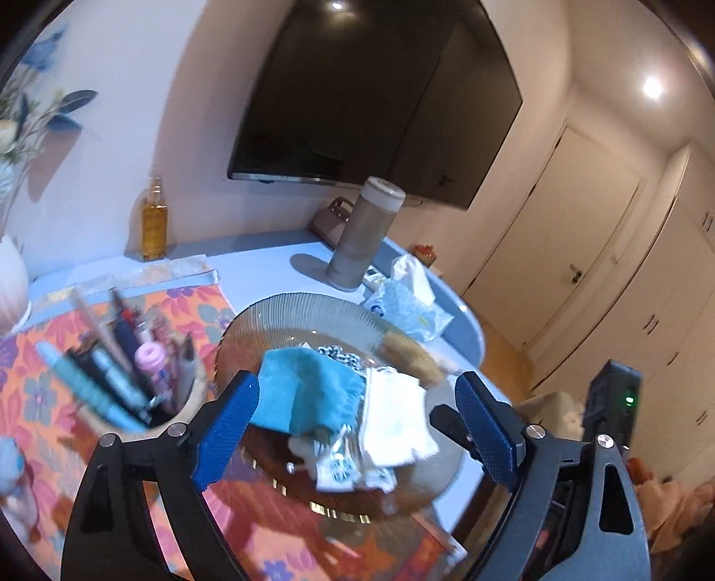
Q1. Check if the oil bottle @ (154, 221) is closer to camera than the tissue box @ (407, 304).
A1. Yes

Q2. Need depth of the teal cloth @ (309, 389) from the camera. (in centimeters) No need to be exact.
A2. 24

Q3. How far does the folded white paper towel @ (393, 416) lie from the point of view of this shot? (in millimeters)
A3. 249

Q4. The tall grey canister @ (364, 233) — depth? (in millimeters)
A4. 441

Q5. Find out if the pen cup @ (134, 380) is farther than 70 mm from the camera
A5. Yes

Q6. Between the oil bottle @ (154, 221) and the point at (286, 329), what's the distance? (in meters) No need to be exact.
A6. 0.26

